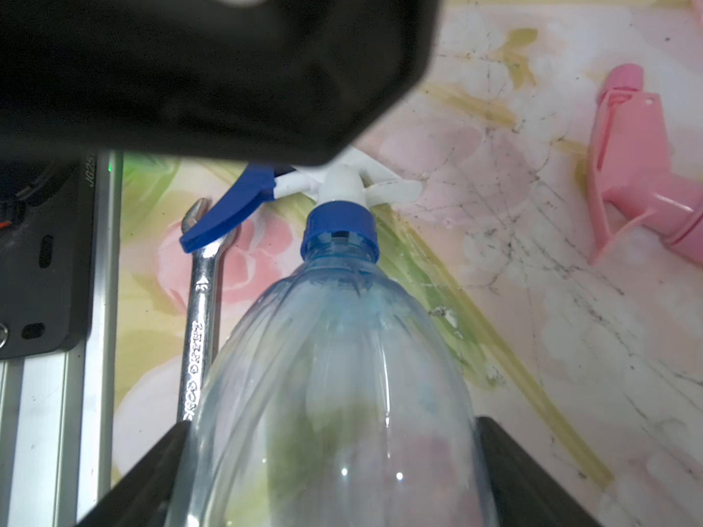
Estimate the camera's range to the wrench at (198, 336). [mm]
It's roughly 154 millimetres from the lens.
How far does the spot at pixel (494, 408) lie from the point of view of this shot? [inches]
It's about 5.9 inches away.
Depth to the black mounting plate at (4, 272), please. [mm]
The black mounting plate at (4, 272) sits about 153 millimetres away.
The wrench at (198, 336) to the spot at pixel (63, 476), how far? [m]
Roughly 0.078 metres.
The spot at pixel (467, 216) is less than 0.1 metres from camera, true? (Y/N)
N.
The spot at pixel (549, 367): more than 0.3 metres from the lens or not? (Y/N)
N.
